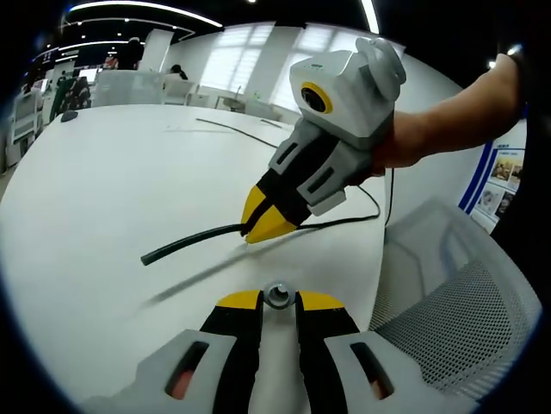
camera-to-pixel (354, 98) distance (centimetres): 9.0
pixel (157, 290) camera distance (centimetres): 10.7
camera-to-pixel (315, 71) distance (centimetres): 9.1
distance from camera to pixel (399, 298) (centimetres): 19.3
pixel (189, 201) depth (from camera) (centimetres): 21.3
